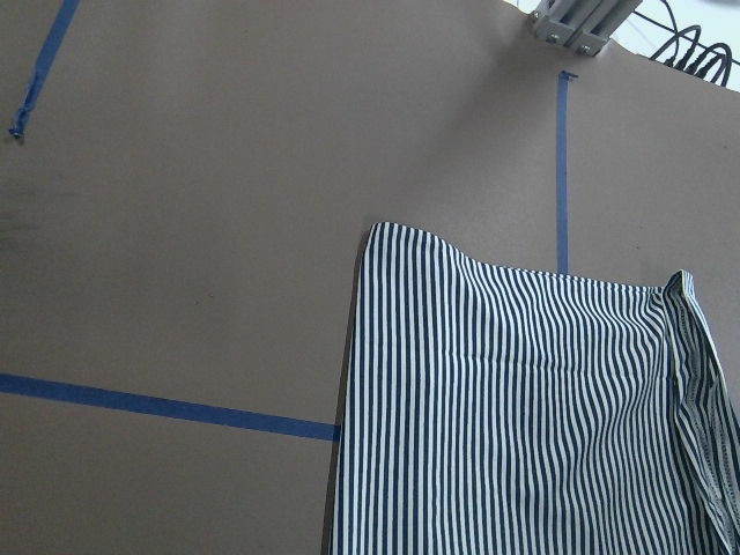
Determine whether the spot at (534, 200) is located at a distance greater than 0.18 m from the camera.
Yes.

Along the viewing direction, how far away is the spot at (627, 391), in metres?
About 0.402 m.

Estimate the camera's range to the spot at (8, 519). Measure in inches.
About 11.0 in.

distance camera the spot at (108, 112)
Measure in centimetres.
About 36.5 cm.

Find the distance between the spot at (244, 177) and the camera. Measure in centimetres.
About 37.8 cm.

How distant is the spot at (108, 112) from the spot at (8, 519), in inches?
About 10.0 in.

